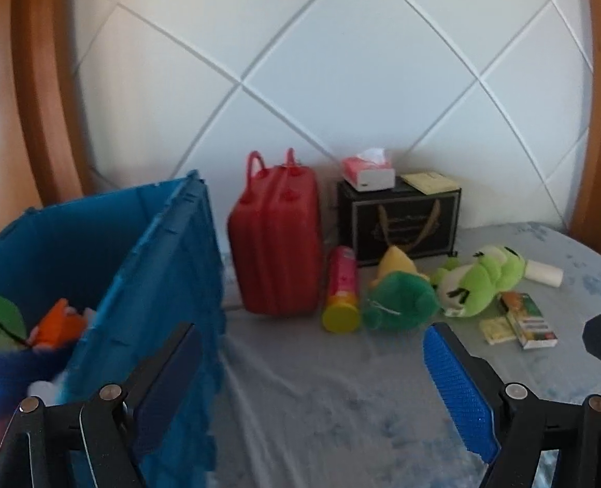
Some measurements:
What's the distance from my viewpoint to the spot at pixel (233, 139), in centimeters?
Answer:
Roughly 71.1 cm.
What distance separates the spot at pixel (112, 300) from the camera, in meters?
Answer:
Roughly 0.213 m.
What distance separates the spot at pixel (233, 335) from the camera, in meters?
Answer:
Roughly 0.576 m.
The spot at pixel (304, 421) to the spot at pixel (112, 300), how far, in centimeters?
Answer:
Roughly 32.7 cm.
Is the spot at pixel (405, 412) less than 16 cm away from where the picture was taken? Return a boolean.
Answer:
False
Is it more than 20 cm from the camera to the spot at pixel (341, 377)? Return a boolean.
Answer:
True
